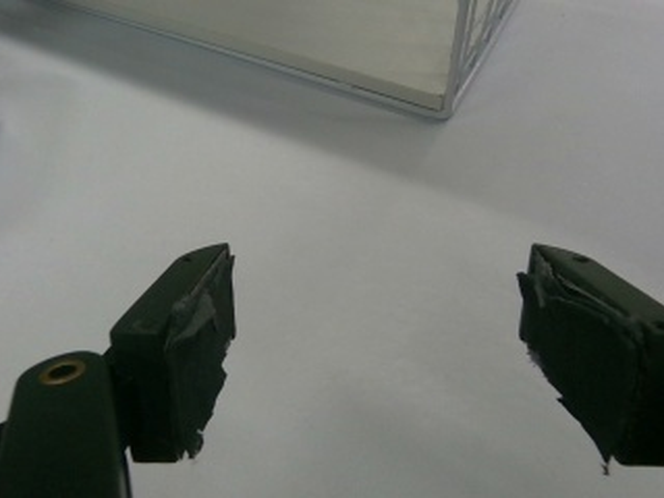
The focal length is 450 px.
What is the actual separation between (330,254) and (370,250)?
17 millimetres

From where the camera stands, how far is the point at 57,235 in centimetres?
21.9

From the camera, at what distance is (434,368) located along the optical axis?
0.559 feet

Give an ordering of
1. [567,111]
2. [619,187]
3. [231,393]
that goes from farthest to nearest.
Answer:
[567,111] > [619,187] > [231,393]

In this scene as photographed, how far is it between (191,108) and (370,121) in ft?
0.335

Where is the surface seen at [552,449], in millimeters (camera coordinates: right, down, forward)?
(76, 69, 152)

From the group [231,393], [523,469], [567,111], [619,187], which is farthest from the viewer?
[567,111]

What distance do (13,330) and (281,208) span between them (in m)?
0.127

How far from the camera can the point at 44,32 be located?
0.311m

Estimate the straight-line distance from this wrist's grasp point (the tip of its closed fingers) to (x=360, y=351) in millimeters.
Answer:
72

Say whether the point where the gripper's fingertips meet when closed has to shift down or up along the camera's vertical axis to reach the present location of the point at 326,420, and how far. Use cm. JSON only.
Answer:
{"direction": "down", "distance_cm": 5.6}

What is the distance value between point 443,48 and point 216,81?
131mm

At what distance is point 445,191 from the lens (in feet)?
0.694

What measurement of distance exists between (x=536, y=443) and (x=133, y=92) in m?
0.273

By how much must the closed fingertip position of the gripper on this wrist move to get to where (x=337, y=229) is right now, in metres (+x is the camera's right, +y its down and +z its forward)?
(-0.008, -0.015, 0.094)

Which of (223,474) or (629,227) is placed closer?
(223,474)

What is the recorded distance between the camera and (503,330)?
175 millimetres

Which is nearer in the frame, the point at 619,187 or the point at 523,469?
the point at 523,469

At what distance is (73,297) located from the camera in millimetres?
200

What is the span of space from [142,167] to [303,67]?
0.104 metres

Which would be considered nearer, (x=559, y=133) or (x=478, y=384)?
(x=478, y=384)

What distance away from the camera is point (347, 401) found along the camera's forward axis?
167 millimetres

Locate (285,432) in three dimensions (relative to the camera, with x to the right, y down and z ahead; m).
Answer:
(-0.017, 0.066, 0.163)

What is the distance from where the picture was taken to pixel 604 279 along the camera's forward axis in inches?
3.13

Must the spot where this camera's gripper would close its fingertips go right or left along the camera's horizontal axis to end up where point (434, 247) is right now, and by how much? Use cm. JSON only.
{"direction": "right", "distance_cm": 3.4}

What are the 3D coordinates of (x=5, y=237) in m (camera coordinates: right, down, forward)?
(-0.159, -0.006, 0.220)

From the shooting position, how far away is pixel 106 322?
7.58 inches
